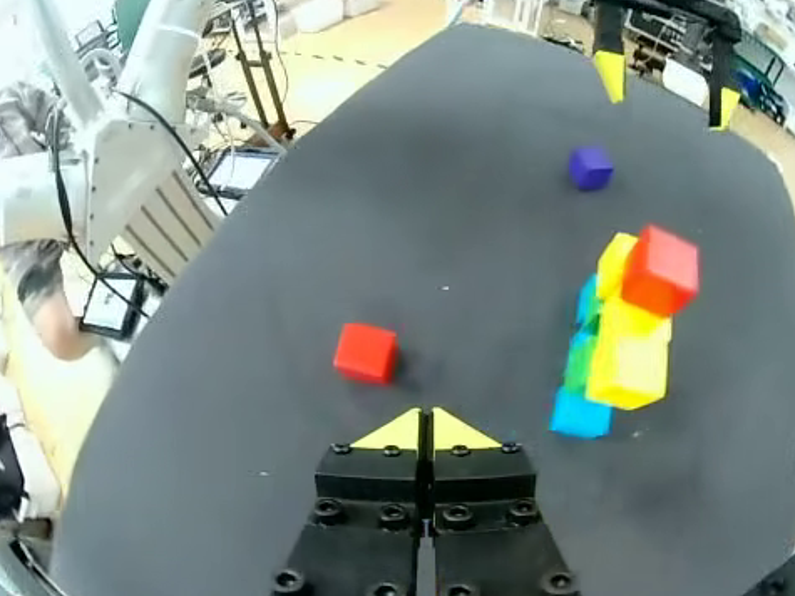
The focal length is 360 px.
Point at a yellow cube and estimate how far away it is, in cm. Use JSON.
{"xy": [613, 262], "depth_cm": 18.1}
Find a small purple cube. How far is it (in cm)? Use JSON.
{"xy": [589, 163], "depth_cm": 29.8}
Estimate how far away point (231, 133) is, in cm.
143.2
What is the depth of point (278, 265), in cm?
26.6
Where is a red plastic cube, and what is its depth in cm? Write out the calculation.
Pixel: (367, 350)
Endpoints: (338, 346), (393, 360)
Apparent span = √((393 - 338)² + (360 - 346)²) = 57 px
True span ≈ 3.4 cm
Distance from the camera = focal length × true span / apparent span = 360 × 3.4 / 57 = 21.5 cm
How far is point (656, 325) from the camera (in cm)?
15.2
